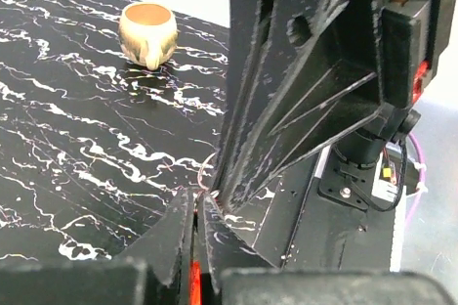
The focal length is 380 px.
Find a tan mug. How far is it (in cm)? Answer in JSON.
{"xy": [148, 33], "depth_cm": 61.4}
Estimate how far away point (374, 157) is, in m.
0.543
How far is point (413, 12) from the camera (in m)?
0.118
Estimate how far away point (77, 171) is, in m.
0.516
